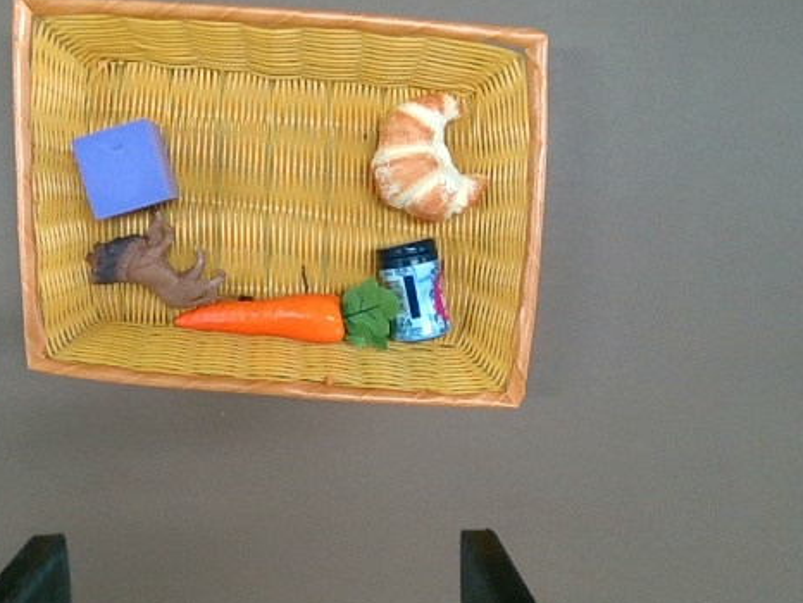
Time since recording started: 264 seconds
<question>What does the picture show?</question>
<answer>A yellow wicker basket on a grey surface holds a purple block, a brown toy animal, a carrot, a croissant and a small container with a black lid.</answer>
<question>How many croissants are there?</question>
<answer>Just one</answer>
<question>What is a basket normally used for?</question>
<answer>Holding or carrying things</answer>
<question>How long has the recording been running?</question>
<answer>It has been running for 264 seconds.</answer>
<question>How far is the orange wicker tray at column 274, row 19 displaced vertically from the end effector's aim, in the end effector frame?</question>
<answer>A correction of 22.4 cm up.</answer>
